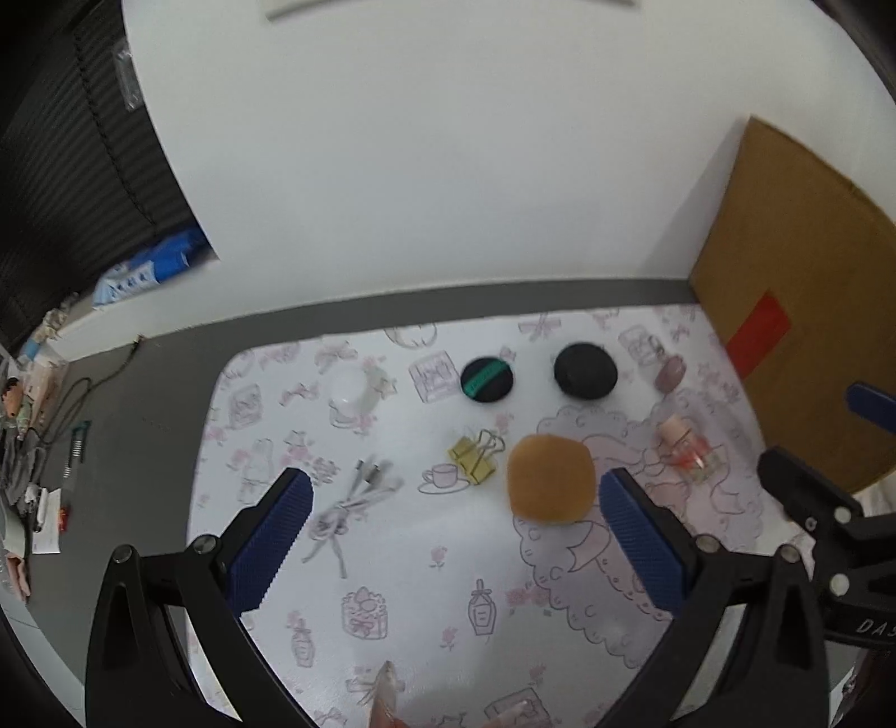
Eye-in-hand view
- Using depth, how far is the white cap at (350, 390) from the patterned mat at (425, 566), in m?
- 0.137m
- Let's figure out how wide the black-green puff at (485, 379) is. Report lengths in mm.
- 41mm
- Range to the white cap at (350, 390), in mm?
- 249mm
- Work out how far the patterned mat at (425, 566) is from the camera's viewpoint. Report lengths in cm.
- 19.9cm
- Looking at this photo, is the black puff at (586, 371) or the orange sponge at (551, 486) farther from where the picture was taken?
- the black puff
